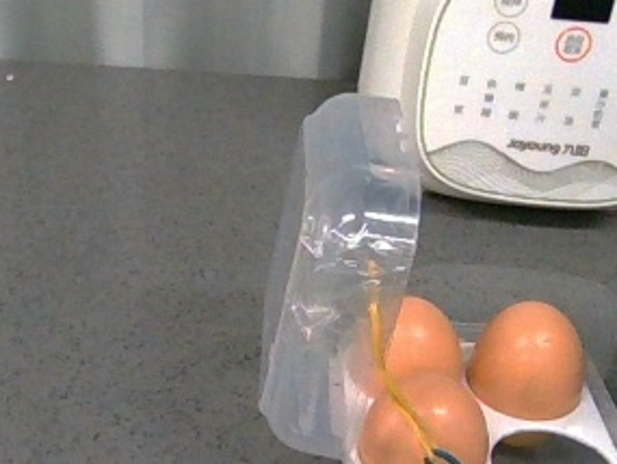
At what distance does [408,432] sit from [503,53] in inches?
11.28

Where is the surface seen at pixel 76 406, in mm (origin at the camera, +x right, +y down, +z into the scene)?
(-97, 73, 349)

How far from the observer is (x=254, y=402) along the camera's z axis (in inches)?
14.33

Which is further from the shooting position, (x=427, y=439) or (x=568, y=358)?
(x=568, y=358)

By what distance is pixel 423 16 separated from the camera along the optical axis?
1.644 feet

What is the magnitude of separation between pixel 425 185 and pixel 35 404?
29.4 centimetres

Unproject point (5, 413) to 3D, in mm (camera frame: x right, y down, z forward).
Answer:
(-125, 74, 341)

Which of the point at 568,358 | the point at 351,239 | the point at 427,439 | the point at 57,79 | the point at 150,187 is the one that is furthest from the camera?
the point at 57,79

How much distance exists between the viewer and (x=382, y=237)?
23.6 cm

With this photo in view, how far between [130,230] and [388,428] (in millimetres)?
263

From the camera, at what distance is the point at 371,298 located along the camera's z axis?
24.2 centimetres

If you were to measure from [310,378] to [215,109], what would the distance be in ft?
1.51

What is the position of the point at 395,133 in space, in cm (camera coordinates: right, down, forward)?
(2.5, -2.9, 26.7)

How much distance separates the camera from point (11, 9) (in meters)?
0.74

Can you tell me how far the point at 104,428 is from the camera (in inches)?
13.34

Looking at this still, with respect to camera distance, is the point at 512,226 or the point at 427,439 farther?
the point at 512,226

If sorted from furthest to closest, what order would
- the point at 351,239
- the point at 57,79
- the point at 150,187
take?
the point at 57,79 → the point at 150,187 → the point at 351,239

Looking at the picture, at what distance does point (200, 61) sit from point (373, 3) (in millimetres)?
246

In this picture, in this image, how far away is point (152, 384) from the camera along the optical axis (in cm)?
36.8

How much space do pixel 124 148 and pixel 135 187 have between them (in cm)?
7.0

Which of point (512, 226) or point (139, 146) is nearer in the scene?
point (512, 226)

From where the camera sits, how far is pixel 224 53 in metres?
0.77

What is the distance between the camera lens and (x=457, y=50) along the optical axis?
1.628ft
